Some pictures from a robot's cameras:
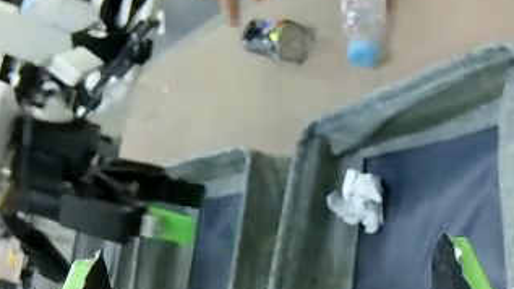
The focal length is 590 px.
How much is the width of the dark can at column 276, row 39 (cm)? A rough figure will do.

A gripper closing on the dark can at column 276, row 39 needs an opening of about 5 cm.

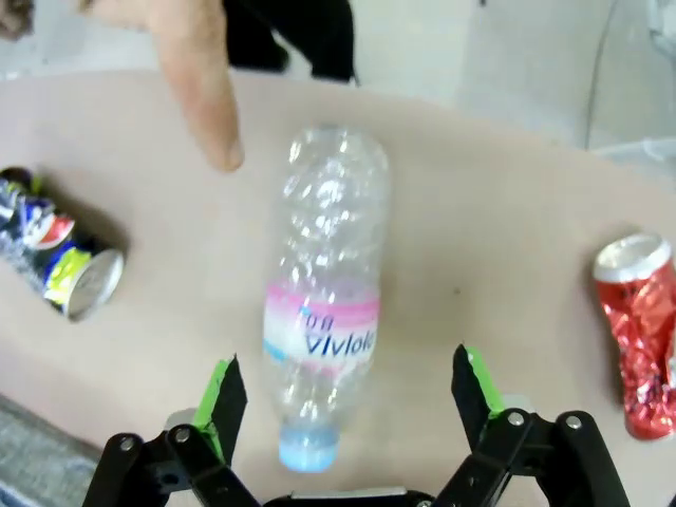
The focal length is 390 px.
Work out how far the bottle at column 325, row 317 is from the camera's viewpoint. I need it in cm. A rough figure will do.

The depth of the bottle at column 325, row 317 is 16 cm.

